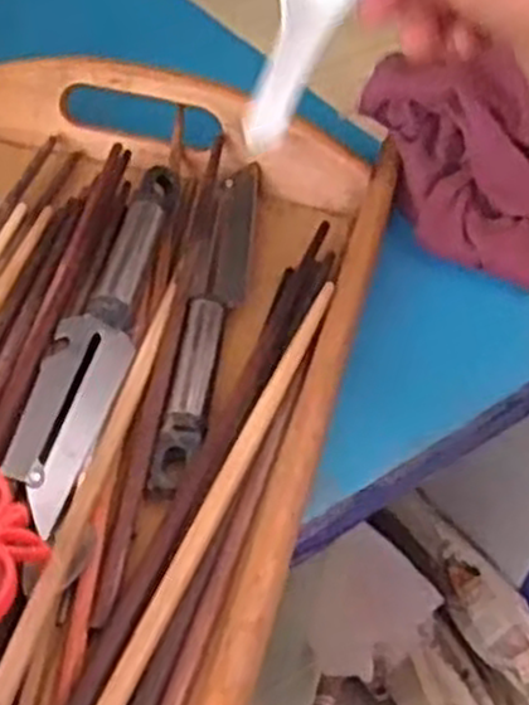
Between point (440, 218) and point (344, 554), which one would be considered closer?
point (440, 218)

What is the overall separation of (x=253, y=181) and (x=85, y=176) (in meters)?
0.080

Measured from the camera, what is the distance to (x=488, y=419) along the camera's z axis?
399 mm

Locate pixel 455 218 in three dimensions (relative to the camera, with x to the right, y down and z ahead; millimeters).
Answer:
(86, -61, 449)

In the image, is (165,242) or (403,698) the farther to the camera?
(403,698)

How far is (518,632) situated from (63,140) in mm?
519

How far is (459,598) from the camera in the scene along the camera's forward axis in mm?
801

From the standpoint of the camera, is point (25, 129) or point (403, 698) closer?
point (25, 129)

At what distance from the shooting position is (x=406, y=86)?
1.477 feet

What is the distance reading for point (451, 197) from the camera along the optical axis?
45.2 cm

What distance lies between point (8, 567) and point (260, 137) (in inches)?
6.52

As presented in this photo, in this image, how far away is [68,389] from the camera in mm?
356

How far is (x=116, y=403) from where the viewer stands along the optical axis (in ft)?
1.170

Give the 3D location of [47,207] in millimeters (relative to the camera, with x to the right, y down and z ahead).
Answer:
(-98, -66, 436)

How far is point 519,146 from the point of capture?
1.483 feet

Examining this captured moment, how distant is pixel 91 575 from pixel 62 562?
0.064 feet

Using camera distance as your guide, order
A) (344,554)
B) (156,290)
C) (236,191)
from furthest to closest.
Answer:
1. (344,554)
2. (236,191)
3. (156,290)

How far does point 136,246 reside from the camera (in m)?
0.401

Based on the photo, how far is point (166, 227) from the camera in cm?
41.7

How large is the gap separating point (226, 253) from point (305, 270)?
3.5 centimetres

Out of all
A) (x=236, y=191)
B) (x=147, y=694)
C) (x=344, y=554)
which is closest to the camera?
(x=147, y=694)

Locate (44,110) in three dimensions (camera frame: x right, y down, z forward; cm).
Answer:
(-10.8, -11.9, 47.5)

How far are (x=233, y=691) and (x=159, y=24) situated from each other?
435 millimetres
